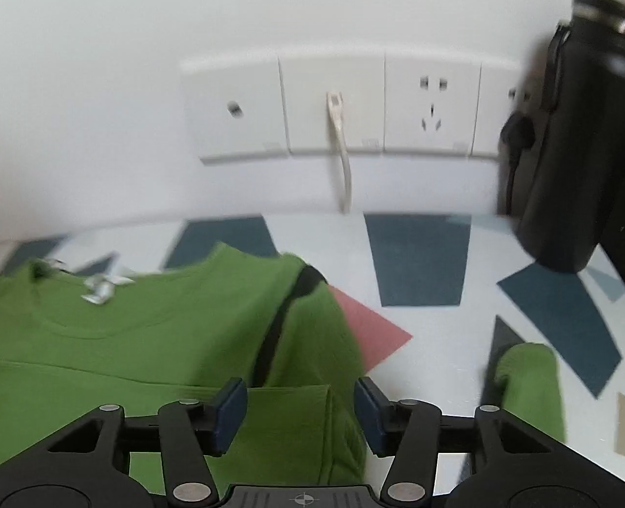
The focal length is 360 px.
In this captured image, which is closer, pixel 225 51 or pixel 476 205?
pixel 225 51

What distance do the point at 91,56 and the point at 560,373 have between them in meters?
0.468

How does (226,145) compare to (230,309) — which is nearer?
(230,309)

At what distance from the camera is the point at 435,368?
21.9 cm

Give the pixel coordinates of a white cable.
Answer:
(341, 153)

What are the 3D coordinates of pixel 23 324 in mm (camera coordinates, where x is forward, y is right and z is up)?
(253, -268, -57)

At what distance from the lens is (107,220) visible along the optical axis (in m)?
0.370

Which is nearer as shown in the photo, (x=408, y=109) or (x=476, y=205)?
(x=408, y=109)

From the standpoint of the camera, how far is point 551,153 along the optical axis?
0.247 metres

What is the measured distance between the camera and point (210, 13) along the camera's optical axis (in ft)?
0.803

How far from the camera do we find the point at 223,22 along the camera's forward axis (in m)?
0.251

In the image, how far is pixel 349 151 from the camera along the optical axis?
32.5 cm

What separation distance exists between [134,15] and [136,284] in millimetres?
242

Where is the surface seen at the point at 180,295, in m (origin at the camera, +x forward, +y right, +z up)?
(0.270, -0.103, -0.031)

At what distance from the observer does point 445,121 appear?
29.7 centimetres

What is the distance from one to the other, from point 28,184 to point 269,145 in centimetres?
30.2

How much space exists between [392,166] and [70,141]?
329mm

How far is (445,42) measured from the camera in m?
0.255
